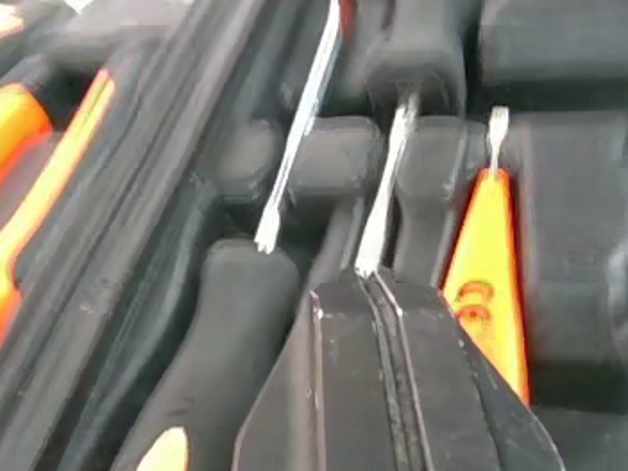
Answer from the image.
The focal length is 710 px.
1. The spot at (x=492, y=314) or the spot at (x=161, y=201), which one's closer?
The spot at (x=492, y=314).
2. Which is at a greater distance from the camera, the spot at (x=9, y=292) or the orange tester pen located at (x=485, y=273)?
The spot at (x=9, y=292).
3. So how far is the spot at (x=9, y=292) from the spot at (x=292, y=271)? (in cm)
5.5 cm.
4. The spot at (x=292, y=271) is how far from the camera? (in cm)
13.0 cm.
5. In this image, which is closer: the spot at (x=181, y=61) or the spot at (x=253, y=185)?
The spot at (x=253, y=185).
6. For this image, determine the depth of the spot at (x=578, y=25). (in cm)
15.5 cm.
